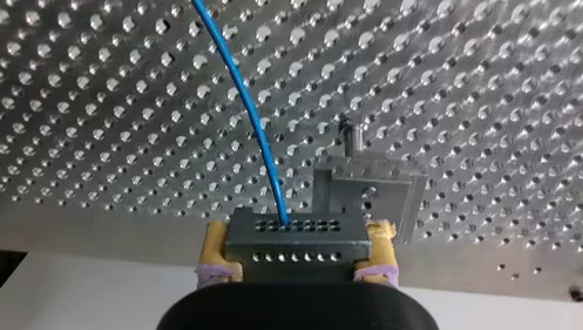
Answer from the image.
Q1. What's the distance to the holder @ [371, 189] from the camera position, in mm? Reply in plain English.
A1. The z-distance from the camera to the holder @ [371, 189] is 161 mm.

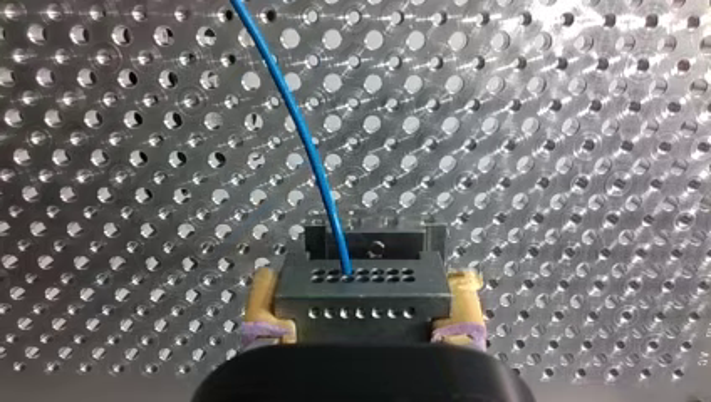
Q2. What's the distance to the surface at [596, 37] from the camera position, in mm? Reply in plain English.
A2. The z-distance from the camera to the surface at [596, 37] is 239 mm.

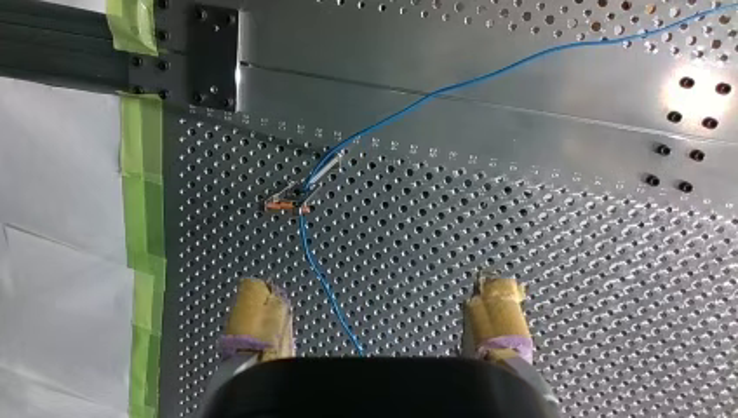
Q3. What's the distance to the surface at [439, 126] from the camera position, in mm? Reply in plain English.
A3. The z-distance from the camera to the surface at [439, 126] is 516 mm.

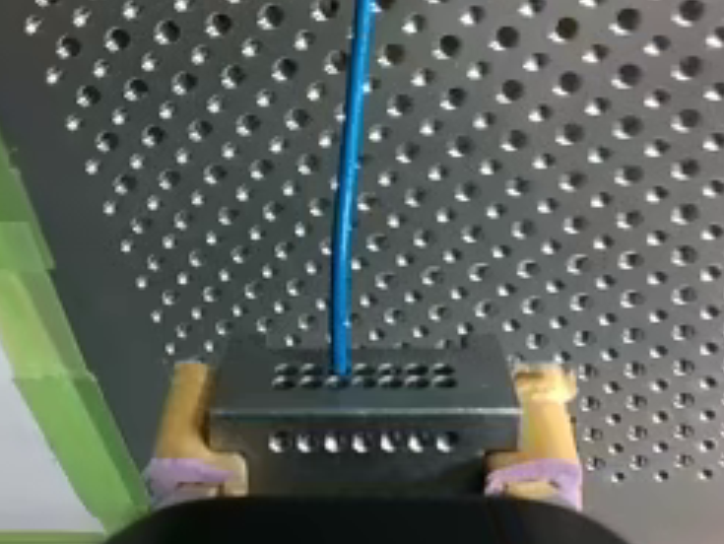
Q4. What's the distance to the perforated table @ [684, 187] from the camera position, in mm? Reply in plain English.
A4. The z-distance from the camera to the perforated table @ [684, 187] is 335 mm.

